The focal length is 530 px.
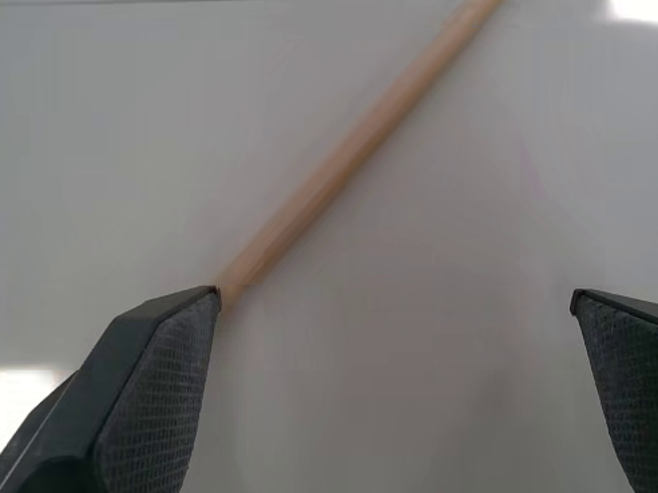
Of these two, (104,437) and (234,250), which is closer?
(104,437)

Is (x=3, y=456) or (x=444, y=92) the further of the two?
(x=444, y=92)

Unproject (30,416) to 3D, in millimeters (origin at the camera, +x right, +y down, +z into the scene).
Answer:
(-34, 20, 61)

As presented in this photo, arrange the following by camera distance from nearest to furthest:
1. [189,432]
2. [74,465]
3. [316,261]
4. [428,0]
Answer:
1. [74,465]
2. [189,432]
3. [316,261]
4. [428,0]

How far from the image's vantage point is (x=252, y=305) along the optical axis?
113 millimetres

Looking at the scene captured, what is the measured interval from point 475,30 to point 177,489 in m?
0.14

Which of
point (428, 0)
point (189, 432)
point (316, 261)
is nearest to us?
point (189, 432)

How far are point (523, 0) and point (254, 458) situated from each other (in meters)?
0.14

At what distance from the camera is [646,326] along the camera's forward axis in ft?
0.24

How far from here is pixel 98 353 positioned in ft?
0.22

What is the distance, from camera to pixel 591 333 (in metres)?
0.09

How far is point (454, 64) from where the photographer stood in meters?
0.14

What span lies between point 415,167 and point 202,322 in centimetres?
6.5

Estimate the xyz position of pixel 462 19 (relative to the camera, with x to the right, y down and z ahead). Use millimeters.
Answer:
(38, -64, 149)

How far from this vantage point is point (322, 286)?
11.5cm

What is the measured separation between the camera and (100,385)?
0.206ft

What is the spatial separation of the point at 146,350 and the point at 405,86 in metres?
0.10

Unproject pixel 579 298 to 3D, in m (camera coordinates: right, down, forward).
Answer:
(0.048, 0.010, 0.098)

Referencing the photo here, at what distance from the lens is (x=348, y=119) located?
0.13m

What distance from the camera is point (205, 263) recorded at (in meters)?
0.12

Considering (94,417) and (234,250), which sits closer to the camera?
(94,417)

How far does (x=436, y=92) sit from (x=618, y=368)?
0.277ft

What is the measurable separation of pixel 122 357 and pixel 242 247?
0.176 ft
